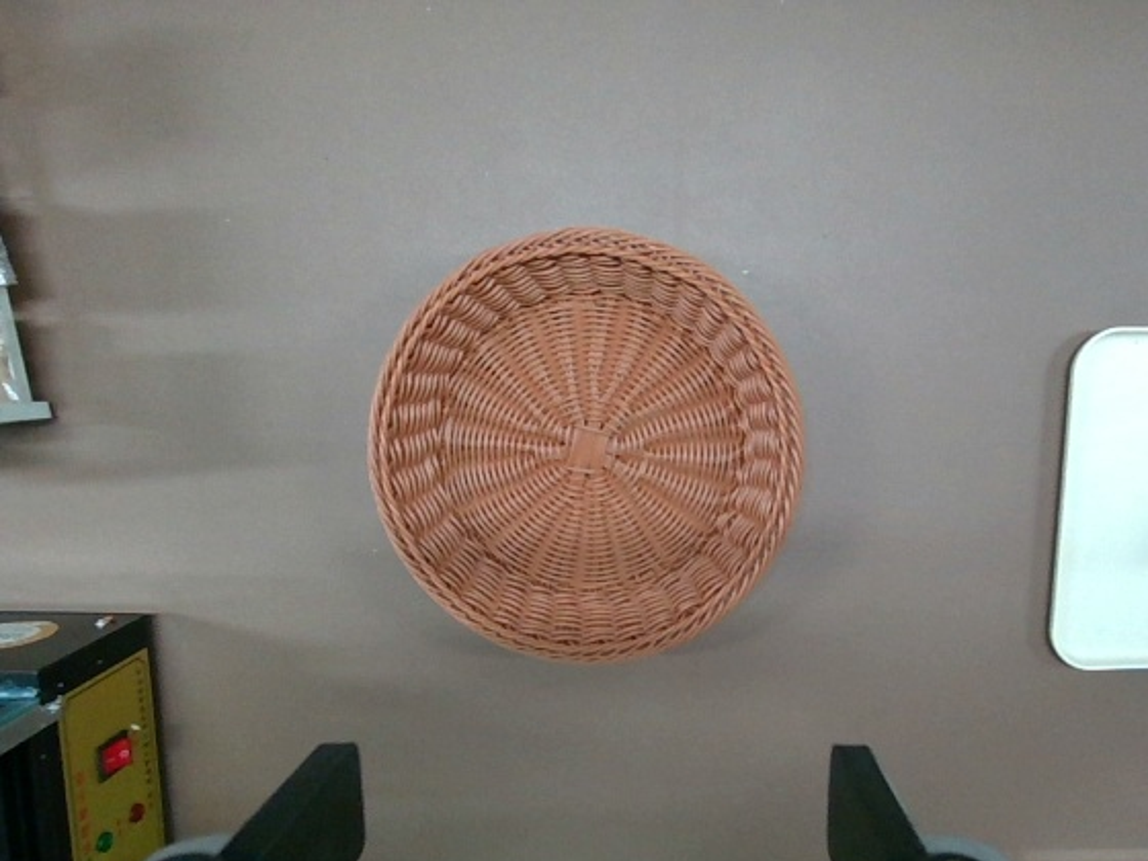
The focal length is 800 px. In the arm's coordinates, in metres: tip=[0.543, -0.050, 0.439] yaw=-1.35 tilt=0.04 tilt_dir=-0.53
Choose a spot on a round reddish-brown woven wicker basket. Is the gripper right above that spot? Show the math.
Round reddish-brown woven wicker basket: at (585, 429)
Spot straight below the gripper: (627, 493)
Error right in the picture: about -0.029 m
Error up in the picture: about 0.048 m
Picture right, in the arm's axes = (cos(yaw), sin(yaw)) = (cos(-1.35), sin(-1.35)) = (0.219, -0.976)
Picture up, in the arm's axes = (-sin(yaw), cos(yaw)) = (0.976, 0.219)
Move = error right * picture right + error up * picture up = -0.029 * (0.219, -0.976) + 0.048 * (0.976, 0.219) = (0.040, 0.039) m
Target = tip + move = (0.543, -0.050) + (0.040, 0.039) = (0.583, -0.011) m
Length of the move = sqrt(0.040^2 + 0.039^2) = 0.056 m
Lined up (within 0.02 m)? 0.056 >= 0.02, so no
